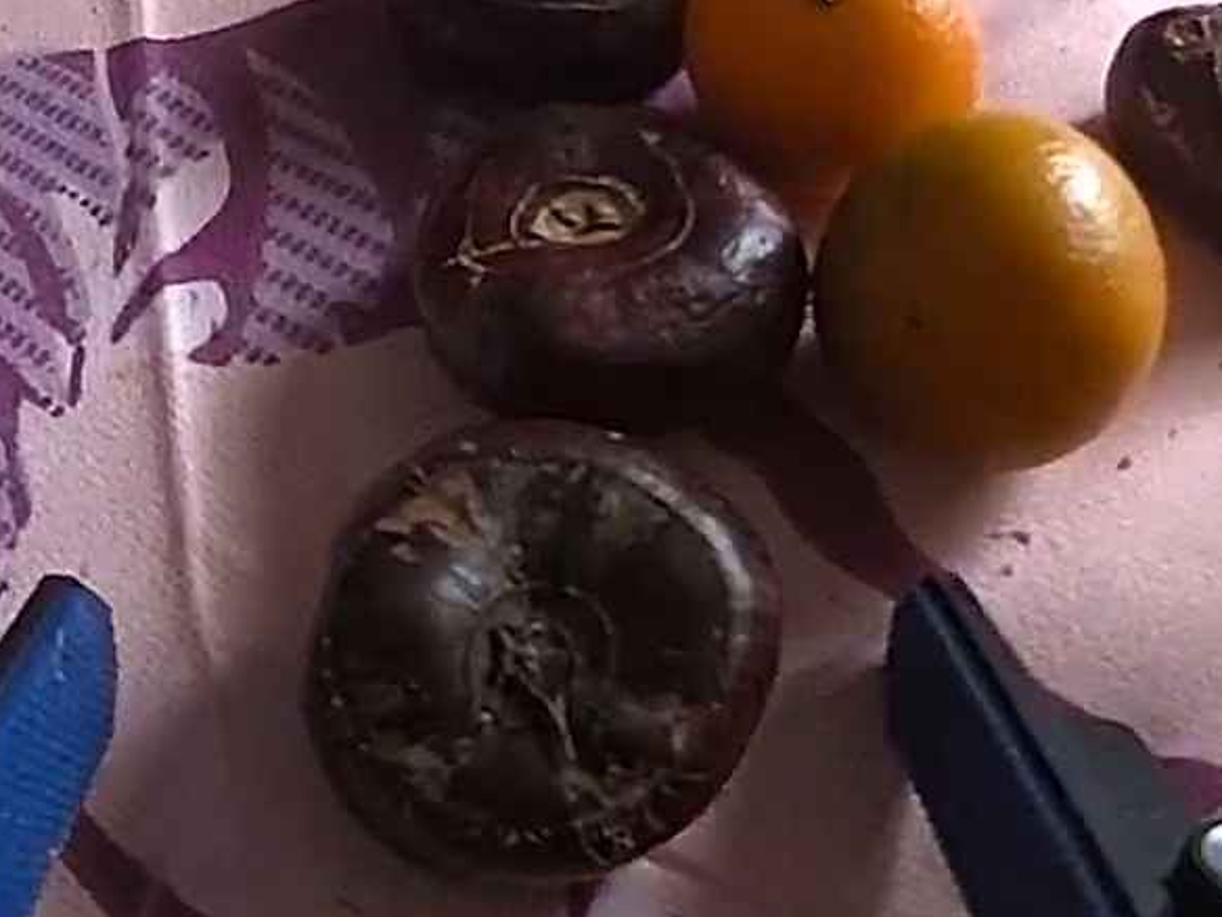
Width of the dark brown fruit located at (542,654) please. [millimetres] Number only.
38

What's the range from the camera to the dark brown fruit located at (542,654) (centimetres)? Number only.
10.3

